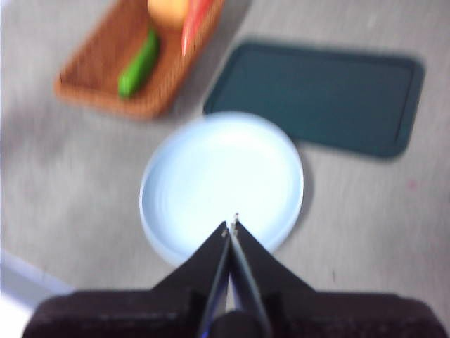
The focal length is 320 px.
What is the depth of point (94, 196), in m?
0.44
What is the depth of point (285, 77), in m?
0.45
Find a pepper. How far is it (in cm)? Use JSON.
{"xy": [139, 63], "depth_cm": 48.3}
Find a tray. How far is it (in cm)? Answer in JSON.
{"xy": [316, 95], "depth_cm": 42.7}
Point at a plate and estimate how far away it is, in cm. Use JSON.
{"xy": [218, 176], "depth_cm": 41.0}
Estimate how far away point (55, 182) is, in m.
0.47
